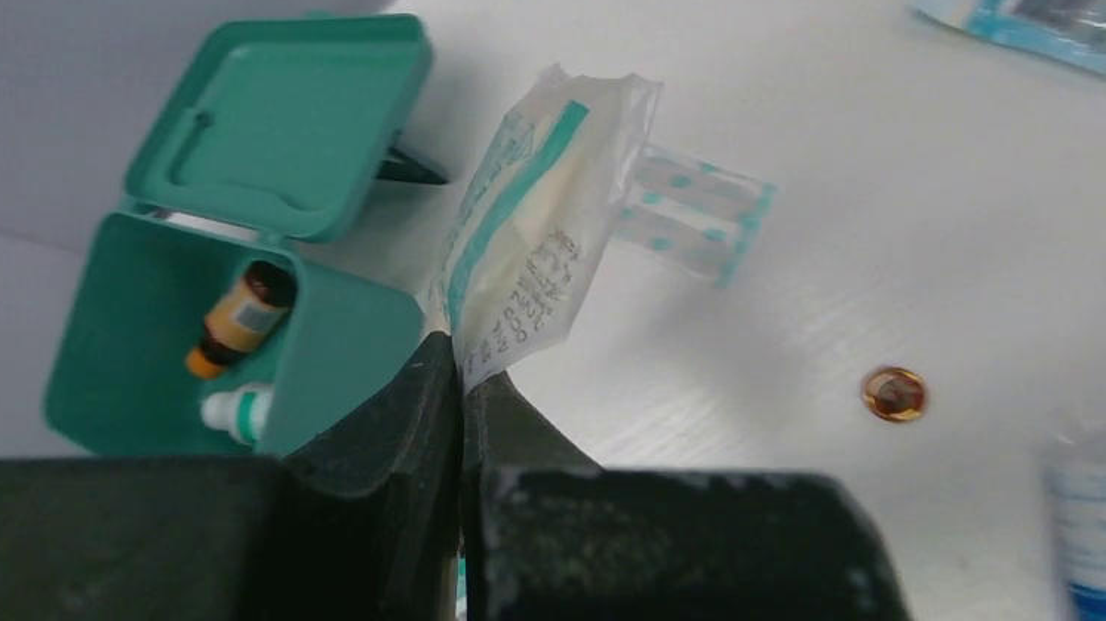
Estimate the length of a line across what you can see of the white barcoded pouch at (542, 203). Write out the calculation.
Real size ≈ 6.3 cm
Opposite edges: (464, 386), (596, 78)
Size in the image = √((596 − 464)² + (386 − 78)²) = 335 px
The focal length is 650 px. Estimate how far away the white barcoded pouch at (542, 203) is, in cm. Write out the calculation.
Depth = focal length × real size ÷ size in the image = 650 × 6.3 ÷ 335 = 12.2 cm
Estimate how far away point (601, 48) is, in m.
0.42
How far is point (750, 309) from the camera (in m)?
0.35
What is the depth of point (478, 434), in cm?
8.8
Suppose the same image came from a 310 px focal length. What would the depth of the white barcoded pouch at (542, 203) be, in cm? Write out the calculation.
Depth = focal length × real size ÷ size in the image = 310 × 6.3 ÷ 335 = 5.8 cm
